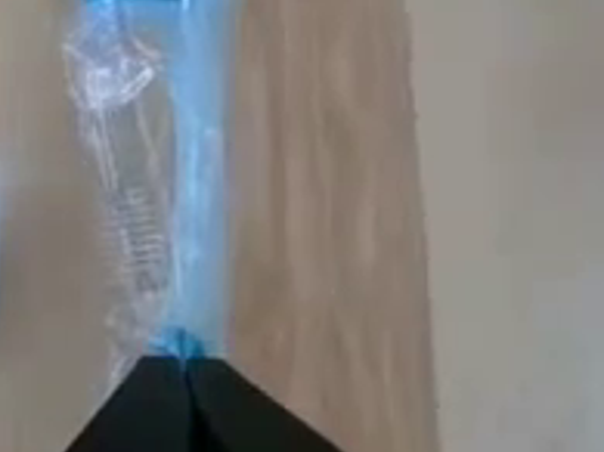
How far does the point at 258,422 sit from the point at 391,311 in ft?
0.35

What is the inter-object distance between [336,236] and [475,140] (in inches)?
1.25

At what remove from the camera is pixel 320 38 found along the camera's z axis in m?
0.21

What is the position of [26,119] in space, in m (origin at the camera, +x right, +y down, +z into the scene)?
(-0.058, -0.023, 0.206)

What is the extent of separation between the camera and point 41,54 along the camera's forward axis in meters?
0.21

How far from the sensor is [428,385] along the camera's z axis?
19.2 centimetres

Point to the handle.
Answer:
[171,320]

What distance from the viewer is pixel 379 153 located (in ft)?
0.66

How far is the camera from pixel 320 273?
197mm

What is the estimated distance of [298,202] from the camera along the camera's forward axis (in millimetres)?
200

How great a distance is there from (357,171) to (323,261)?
0.02 m

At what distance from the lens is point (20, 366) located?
19.4 centimetres

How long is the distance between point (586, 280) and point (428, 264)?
27 millimetres

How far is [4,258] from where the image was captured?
0.653 ft

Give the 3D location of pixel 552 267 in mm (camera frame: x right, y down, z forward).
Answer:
(44, 8, 196)
